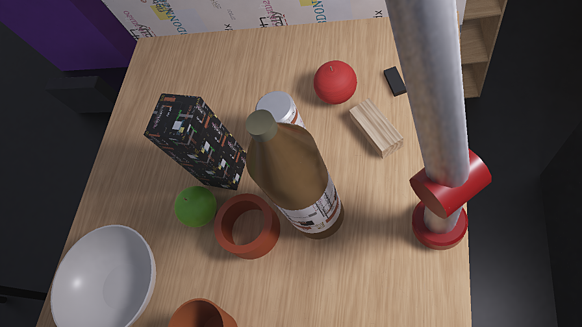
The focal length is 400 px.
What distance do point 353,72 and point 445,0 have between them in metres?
0.458

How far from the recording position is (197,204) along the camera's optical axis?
0.676 metres

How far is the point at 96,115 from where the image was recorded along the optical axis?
213.0 centimetres

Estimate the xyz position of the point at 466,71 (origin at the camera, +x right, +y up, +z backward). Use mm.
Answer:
(731, 384, -1672)

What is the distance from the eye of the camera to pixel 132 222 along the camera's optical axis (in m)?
0.769

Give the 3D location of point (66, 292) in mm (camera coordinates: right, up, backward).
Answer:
(-391, -226, -698)

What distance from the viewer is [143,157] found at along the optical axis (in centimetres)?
82.9

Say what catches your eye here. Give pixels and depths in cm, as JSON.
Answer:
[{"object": "bowl", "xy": [104, 279], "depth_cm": 72.8}, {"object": "bottle", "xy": [293, 174], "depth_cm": 44.9}, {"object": "block", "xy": [376, 128], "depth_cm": 68.3}]

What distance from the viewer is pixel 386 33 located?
2.631ft

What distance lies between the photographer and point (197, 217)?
0.678 meters

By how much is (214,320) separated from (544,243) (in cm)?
119.4

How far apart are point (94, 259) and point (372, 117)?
0.563 metres

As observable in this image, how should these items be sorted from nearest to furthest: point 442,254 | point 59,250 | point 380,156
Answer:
point 442,254
point 380,156
point 59,250

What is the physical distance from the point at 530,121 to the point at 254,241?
4.407 feet

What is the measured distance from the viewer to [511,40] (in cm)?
168.6

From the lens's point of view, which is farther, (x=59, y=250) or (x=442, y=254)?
(x=59, y=250)

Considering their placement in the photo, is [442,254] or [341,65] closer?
[442,254]

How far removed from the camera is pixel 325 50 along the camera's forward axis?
824mm
